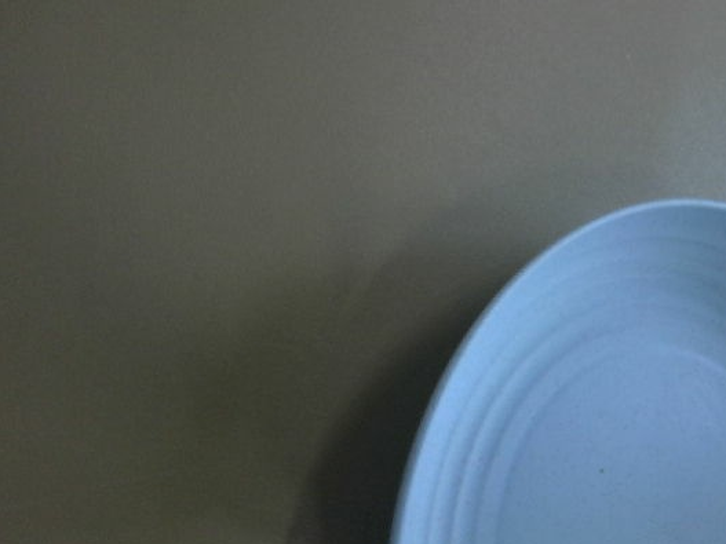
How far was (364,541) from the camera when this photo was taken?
18.7 cm

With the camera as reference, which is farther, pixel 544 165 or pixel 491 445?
pixel 544 165

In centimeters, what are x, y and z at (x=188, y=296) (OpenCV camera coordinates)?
(-5.0, 0.7, 18.3)

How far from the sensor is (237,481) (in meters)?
0.18

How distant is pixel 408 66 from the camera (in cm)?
21.5

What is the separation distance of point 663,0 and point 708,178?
7.5cm

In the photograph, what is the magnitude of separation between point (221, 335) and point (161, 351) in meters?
0.02

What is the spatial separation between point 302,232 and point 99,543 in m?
0.10

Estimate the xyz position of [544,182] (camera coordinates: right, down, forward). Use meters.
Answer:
(0.064, -0.032, 0.225)

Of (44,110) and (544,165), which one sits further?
(544,165)

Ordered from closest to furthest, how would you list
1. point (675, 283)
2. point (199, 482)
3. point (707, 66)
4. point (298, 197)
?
point (199, 482), point (298, 197), point (675, 283), point (707, 66)

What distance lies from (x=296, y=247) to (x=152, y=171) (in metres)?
0.05

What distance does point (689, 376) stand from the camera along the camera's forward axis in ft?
0.74

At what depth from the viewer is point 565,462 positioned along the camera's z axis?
0.672 feet

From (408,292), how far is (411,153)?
46 mm

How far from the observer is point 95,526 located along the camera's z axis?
16.7 centimetres

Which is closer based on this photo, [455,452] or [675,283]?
[455,452]

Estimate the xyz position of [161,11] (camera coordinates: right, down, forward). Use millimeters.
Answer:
(-61, -79, 192)

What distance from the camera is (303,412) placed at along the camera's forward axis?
0.616ft

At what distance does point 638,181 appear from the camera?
238 mm

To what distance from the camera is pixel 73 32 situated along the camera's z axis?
0.603ft

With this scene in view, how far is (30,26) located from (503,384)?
172mm

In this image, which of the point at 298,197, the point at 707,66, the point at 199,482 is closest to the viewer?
the point at 199,482
